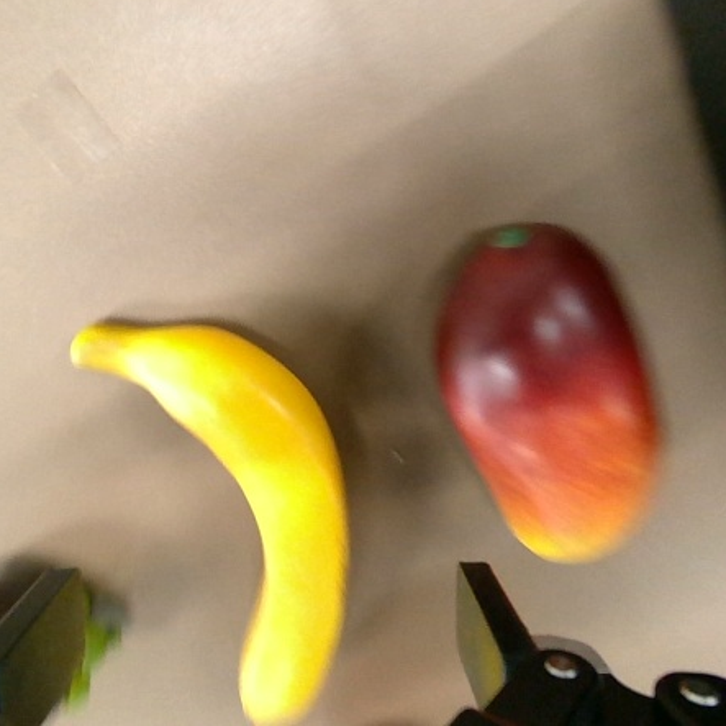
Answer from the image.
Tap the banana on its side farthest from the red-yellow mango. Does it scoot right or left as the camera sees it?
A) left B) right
B) right
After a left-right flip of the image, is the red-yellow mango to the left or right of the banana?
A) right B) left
B) left
